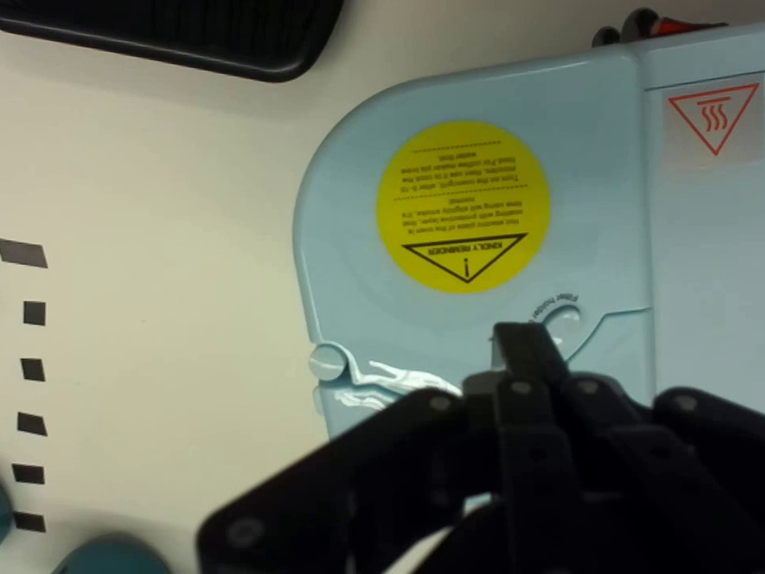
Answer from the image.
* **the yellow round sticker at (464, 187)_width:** 6 cm
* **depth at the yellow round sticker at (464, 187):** 22 cm
